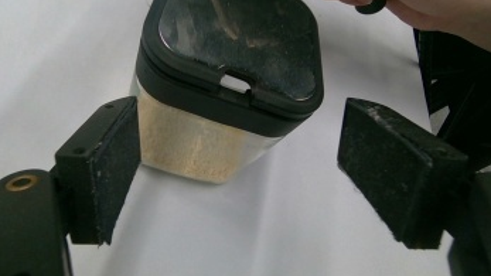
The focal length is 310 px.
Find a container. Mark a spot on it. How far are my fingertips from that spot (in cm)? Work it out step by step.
Where the fingertips would meet: pixel (236, 118), depth ~ 11.2 cm
Container: pixel (228, 88), depth ~ 12.1 cm
Ahead = object depth - fingertip depth = 12.1 - 11.2 = 0.9 cm
Right of the fingertips ~ -0.2 cm
Down from the fingertips ~ -1.2 cm
Straight-line distance = sqrt(ahead**2 + right**2 + down**2) = sqrt(0.9**2 + (-0.2)**2 + (-1.2)**2) = 1.5 cm
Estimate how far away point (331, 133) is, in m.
0.236
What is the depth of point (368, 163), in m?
0.091
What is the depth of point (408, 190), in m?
0.075
